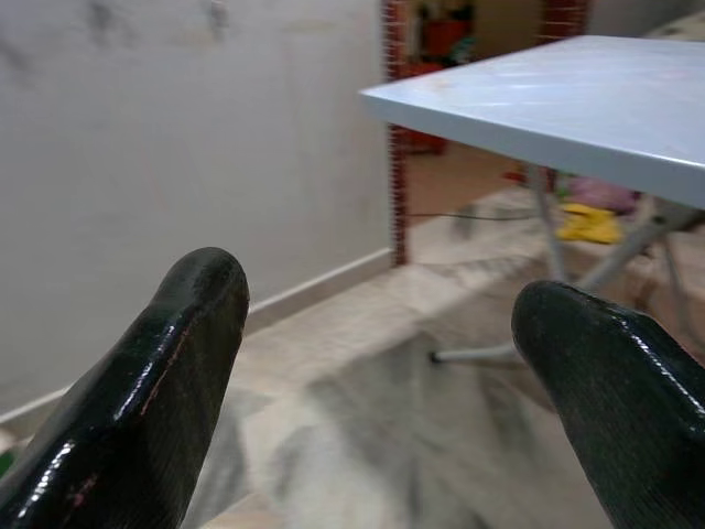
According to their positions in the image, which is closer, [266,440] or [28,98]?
[28,98]

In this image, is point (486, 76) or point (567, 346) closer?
point (567, 346)

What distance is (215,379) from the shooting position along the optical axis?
0.277ft

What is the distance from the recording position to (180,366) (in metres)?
0.068

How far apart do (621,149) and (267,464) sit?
0.921 meters

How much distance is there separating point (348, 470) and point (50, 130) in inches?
37.34

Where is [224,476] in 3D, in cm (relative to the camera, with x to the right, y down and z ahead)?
(-29.1, 47.6, 100.0)

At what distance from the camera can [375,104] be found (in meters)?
0.834

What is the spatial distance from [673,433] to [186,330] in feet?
0.234

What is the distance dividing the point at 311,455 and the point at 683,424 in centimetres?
105.7

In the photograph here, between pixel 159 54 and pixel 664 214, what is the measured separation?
41.86 inches

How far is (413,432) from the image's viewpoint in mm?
1045

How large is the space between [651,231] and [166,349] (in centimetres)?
94.7

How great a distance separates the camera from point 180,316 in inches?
2.86

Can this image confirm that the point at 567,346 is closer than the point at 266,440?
Yes

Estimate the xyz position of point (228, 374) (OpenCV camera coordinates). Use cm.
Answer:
(-2.8, 2.4, 9.8)

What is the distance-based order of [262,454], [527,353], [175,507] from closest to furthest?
[175,507] → [527,353] → [262,454]

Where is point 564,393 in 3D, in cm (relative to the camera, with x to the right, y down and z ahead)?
(4.0, 2.5, 8.6)

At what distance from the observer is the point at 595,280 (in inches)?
34.40

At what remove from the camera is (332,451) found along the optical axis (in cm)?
102.4

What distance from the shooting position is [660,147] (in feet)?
1.624

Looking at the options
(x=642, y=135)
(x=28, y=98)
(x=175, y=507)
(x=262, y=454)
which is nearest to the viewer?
(x=175, y=507)

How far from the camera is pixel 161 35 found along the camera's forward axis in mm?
958
